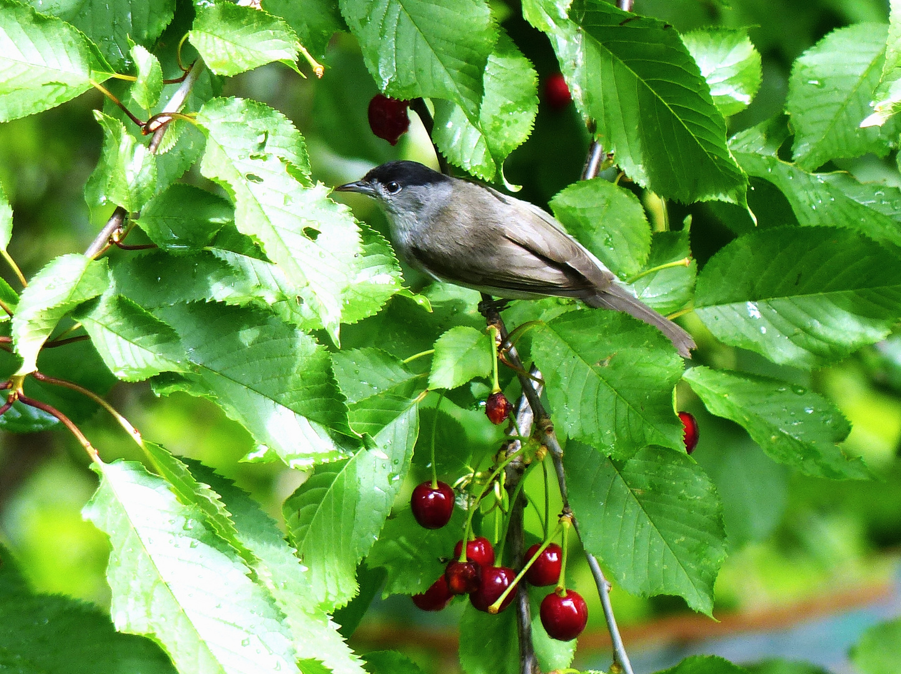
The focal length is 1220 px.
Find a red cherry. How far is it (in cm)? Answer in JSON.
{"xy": [564, 615], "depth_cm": 38.8}
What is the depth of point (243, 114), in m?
0.337
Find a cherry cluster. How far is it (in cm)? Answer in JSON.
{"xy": [493, 576], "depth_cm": 38.3}
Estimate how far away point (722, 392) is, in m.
0.409
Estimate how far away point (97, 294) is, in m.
0.329
